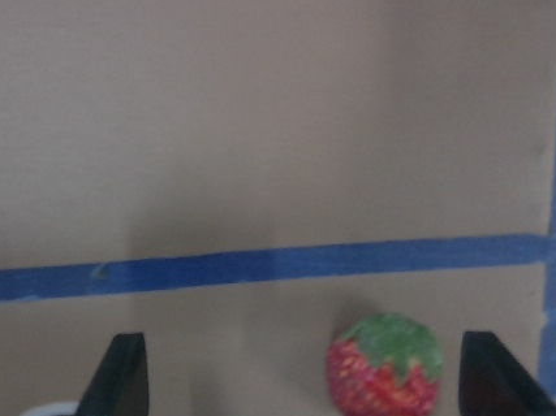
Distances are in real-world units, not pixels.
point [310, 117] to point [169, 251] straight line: 0.055 metres
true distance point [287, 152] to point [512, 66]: 0.068 metres
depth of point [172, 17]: 0.161 metres
